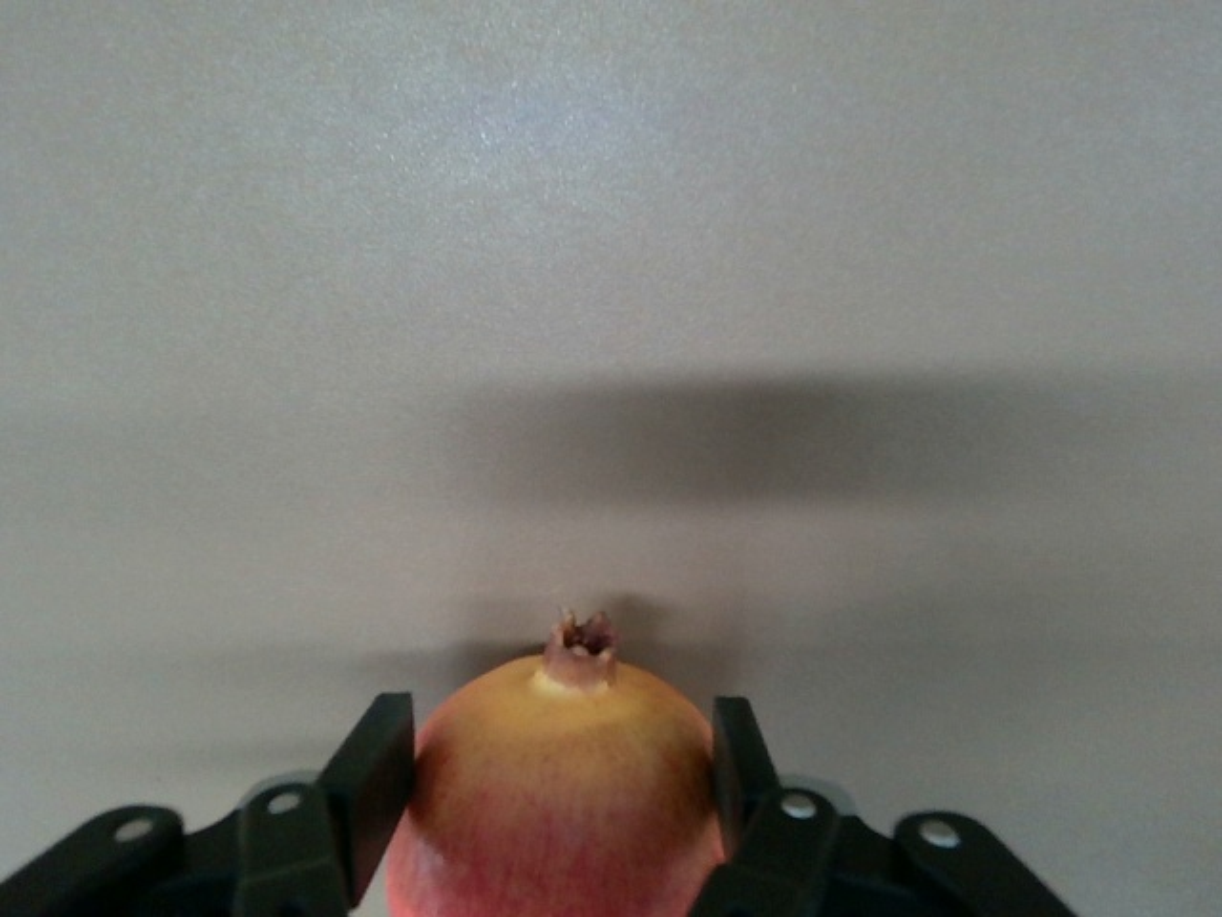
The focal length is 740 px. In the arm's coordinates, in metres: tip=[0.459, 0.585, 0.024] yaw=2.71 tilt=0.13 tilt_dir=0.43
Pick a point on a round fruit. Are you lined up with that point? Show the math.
Round fruit: at (560, 791)
Where the gripper would land: (567, 730)
Error right in the picture ≈ 0.003 m
Error up in the picture ≈ 0.003 m
Picture right, in the arm's axes = (cos(yaw), sin(yaw)) = (cos(2.71), sin(2.71)) = (-0.908, 0.418)
Picture up, in the arm's axes = (-sin(yaw), cos(yaw)) = (-0.418, -0.908)
Move = error right × picture right + error up × picture up = 0.003 × (-0.908, 0.418) + 0.003 × (-0.418, -0.908) = (-0.004, -0.001) m
Target = tip + move = (0.459, 0.585) + (-0.004, -0.001) = (0.455, 0.584) m
Distance to move = √((-0.004)² + (-0.001)²) = 0.004 m
Lined up (within 0.02 m)? 0.004 < 0.02, so yes
